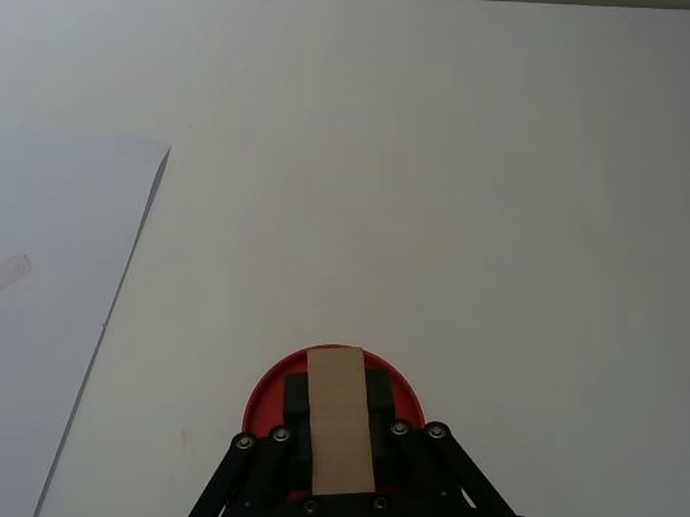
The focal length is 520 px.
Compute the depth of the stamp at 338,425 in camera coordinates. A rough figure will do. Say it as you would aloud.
Fifteen centimetres
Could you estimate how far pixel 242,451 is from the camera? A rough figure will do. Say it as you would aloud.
Fourteen centimetres
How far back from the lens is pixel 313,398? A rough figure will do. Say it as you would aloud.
Fifteen centimetres
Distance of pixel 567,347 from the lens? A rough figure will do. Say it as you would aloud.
Twenty-one centimetres
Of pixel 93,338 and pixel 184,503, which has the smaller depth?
Pixel 184,503
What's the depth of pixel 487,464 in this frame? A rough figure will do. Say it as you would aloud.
Eighteen centimetres
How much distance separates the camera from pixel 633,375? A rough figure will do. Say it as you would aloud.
Twenty-one centimetres
